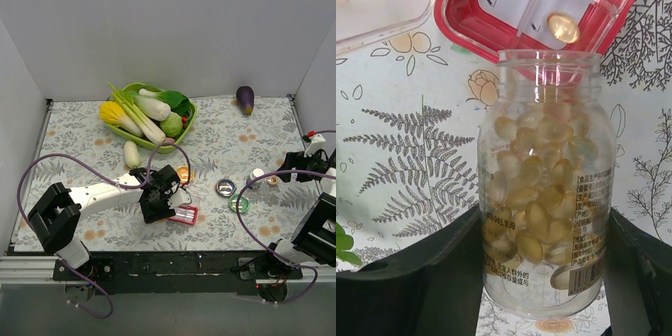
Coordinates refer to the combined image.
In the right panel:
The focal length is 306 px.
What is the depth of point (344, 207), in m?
0.215
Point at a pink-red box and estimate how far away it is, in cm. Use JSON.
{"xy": [464, 25], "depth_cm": 11.9}
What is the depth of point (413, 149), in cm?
17.9
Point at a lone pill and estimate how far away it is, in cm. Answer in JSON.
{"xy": [562, 27], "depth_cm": 12.7}
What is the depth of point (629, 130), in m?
0.164
